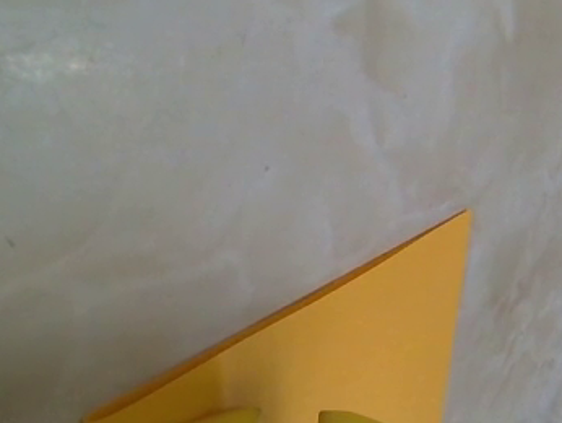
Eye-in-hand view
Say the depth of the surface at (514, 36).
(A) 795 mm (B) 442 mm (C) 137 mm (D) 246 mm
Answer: C
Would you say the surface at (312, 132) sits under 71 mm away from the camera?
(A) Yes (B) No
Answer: B
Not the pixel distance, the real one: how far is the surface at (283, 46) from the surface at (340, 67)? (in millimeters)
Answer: 13 mm
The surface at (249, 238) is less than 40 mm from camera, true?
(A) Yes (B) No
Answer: B
